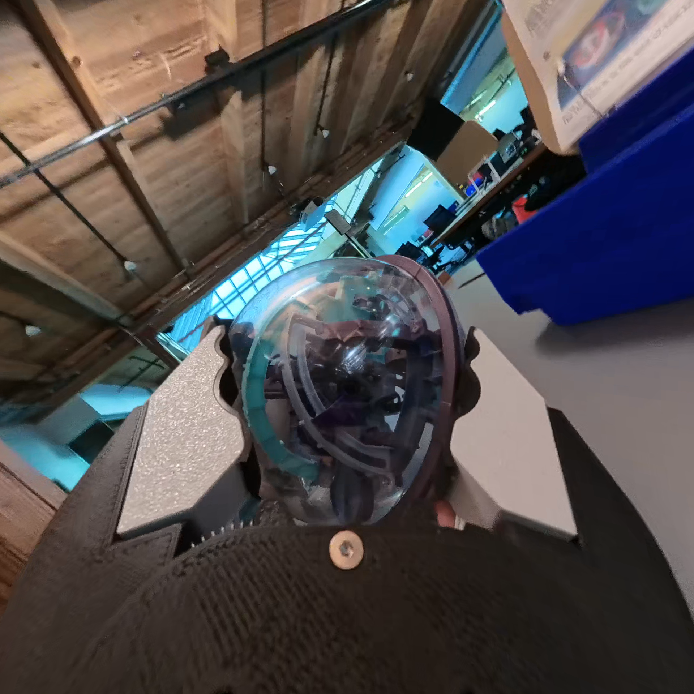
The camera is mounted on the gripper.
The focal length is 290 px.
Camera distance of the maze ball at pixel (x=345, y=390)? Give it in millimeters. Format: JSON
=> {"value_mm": 128}
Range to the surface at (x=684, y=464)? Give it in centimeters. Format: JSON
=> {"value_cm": 12.4}
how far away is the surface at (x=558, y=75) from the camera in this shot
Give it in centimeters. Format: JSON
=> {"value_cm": 33.4}
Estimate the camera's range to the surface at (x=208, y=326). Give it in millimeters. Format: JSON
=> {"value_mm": 169}
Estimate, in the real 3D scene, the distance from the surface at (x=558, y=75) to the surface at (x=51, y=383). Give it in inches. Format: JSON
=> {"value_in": 241.9}
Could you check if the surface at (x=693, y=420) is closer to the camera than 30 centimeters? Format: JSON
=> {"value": true}
